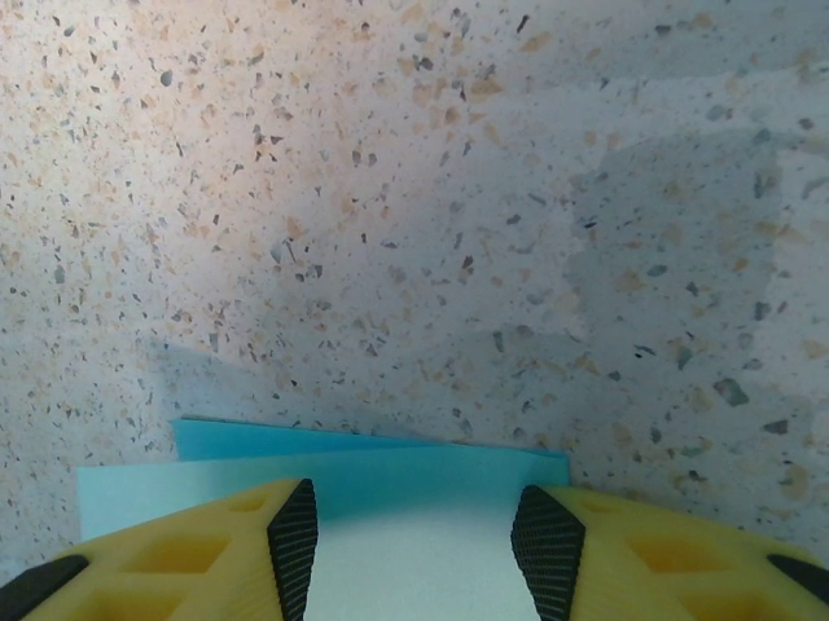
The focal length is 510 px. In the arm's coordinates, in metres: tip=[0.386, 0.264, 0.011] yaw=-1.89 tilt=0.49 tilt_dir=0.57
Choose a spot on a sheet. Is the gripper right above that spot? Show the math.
Sheet: pixel (389, 474)
Where the gripper would land: (435, 489)
Gap right in the image ≈ -0.010 m
Gap up in the image ≈ 0.002 m
Image right, in the arm's axes = (cos(yaw), sin(yaw)) = (cos(-1.89), sin(-1.89)) = (-0.314, -0.949)
Image up, in the arm's axes = (-sin(yaw), cos(yaw)) = (0.949, -0.314)
Move = gap right × image right + gap up × image up = -0.010 × (-0.314, -0.949) + 0.002 × (0.949, -0.314) = (0.005, 0.009) m
Goal = tip + move = (0.386, 0.264) + (0.005, 0.009) = (0.391, 0.273) m
Length of the move = √(0.005² + 0.009²) = 0.010 m
Lined up (within 0.02 m)? 0.010 < 0.02, so yes
